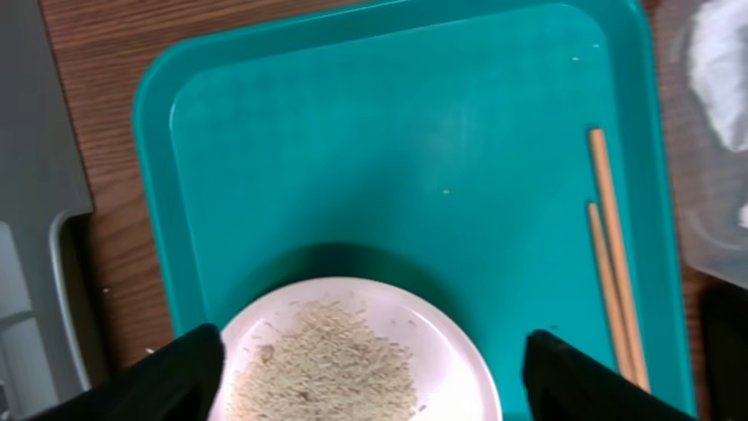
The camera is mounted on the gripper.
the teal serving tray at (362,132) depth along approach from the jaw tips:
16.0 centimeters.
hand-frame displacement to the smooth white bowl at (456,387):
Right: 5.0 centimeters, down: 12.3 centimeters and forward: 8.7 centimeters.
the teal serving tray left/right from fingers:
Left: 0.7 centimeters.
